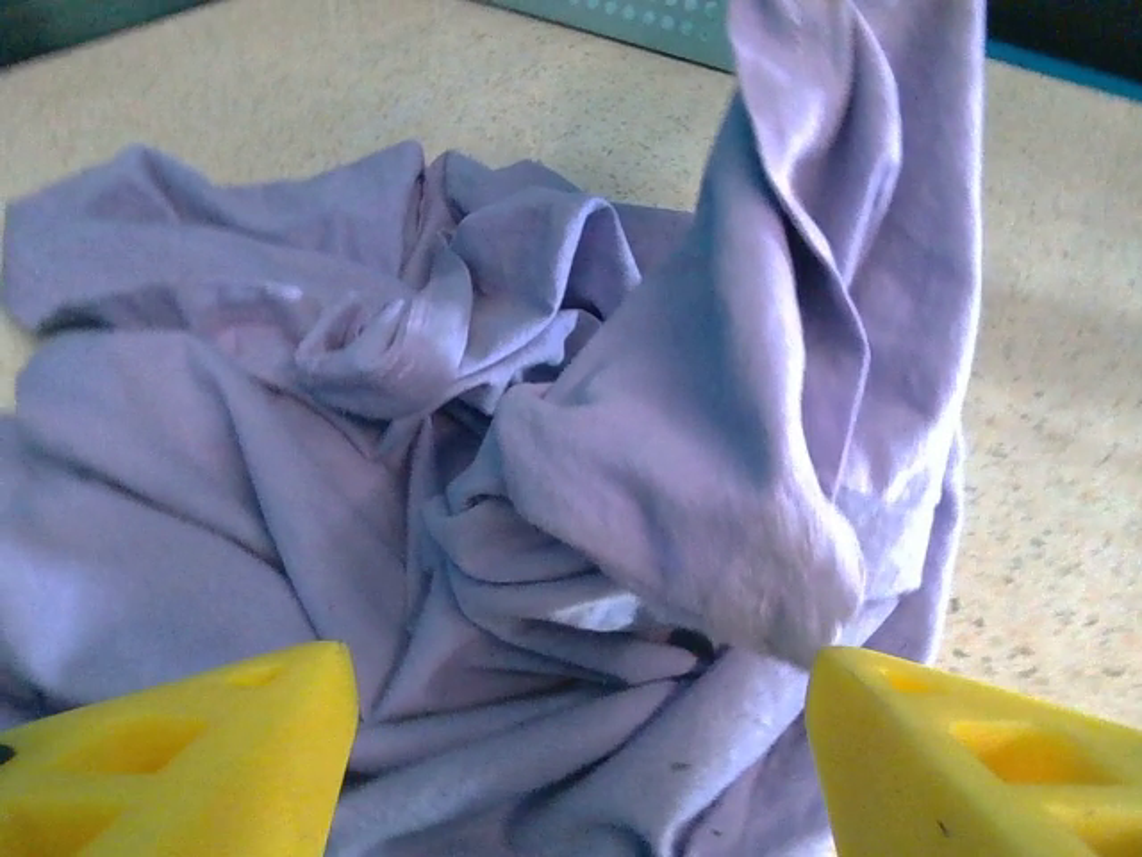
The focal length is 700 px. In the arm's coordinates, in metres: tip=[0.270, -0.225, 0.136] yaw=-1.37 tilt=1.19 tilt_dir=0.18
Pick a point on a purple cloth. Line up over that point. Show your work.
Purple cloth: pixel (457, 418)
Spot straight below the gripper: (560, 837)
Error right in the image: about -0.042 m
Error up in the image: about 0.132 m
Image right, in the arm's axes = (cos(yaw), sin(yaw)) = (cos(-1.37), sin(-1.37)) = (0.199, -0.980)
Image up, in the arm's axes = (-sin(yaw), cos(yaw)) = (0.980, 0.199)
Move = error right * image right + error up * image up = -0.042 * (0.199, -0.980) + 0.132 * (0.980, 0.199) = (0.121, 0.067) m
Target = tip + move = (0.270, -0.225) + (0.121, 0.067) = (0.391, -0.158) m
Distance to move = sqrt(0.121^2 + 0.067^2) = 0.138 m
Lined up already (within 0.02 m)? 0.138 >= 0.02, so no
